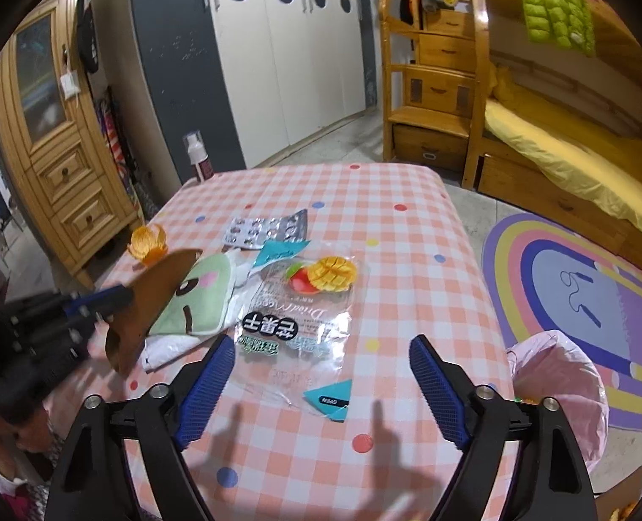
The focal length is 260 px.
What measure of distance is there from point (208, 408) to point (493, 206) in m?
1.258

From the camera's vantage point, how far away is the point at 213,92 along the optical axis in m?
0.926

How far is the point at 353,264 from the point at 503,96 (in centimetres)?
194.1

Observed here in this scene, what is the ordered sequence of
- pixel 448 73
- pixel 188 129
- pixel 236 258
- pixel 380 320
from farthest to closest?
pixel 448 73 → pixel 188 129 → pixel 236 258 → pixel 380 320

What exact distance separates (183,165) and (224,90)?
413mm

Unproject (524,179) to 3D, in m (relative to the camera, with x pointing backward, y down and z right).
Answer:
(-0.867, -0.377, 0.912)

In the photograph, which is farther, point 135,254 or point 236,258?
point 135,254

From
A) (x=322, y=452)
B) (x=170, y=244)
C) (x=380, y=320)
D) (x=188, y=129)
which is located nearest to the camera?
(x=322, y=452)

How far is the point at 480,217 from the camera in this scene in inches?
36.86

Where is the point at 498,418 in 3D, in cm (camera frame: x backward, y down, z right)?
(-5.3, 4.7, 5.3)

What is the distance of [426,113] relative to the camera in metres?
1.170

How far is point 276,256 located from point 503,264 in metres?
0.841

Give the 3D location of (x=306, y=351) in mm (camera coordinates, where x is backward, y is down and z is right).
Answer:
(-176, 64, -10)

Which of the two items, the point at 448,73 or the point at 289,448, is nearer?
the point at 289,448

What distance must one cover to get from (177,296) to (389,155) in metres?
1.322

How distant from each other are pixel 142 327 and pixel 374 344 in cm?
19.0

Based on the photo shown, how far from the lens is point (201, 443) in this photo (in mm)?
129

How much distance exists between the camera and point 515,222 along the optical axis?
89.5 centimetres

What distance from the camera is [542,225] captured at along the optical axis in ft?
2.822

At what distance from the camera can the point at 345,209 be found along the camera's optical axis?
0.299 metres

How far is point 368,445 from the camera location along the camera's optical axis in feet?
0.406

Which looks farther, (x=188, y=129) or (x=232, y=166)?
(x=232, y=166)

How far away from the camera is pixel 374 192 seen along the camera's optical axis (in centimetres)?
32.3
